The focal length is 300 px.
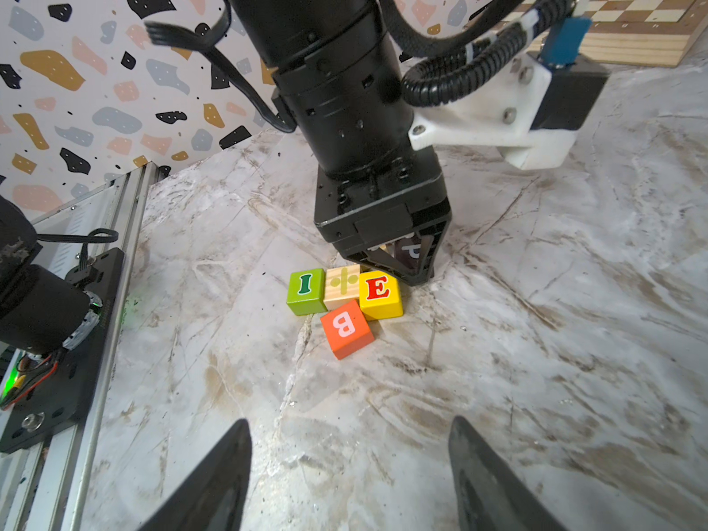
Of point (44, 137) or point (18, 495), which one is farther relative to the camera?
point (44, 137)

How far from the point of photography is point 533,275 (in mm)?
212

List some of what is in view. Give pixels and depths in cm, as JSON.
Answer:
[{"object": "worktop", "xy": [576, 322], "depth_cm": 18.7}, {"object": "wood block", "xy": [342, 284], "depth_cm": 23.3}]

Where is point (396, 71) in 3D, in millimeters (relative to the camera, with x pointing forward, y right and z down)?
(135, 19, -83)

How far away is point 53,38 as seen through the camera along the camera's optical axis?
0.384 meters

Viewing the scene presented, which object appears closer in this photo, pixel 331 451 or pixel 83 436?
pixel 331 451

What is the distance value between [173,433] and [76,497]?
72 millimetres

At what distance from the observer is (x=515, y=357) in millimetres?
184

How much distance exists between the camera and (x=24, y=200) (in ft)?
1.588

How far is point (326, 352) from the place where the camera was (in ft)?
0.718

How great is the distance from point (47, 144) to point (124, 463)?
0.497 meters

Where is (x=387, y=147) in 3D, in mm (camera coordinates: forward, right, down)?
(144, 16, -54)

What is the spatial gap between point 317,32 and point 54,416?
328 mm

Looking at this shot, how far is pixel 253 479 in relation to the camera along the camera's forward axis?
0.183m

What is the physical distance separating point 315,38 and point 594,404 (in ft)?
0.700

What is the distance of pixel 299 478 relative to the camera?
17.7cm

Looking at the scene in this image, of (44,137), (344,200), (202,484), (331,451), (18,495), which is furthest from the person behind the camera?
(44,137)

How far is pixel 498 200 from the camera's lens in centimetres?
25.9
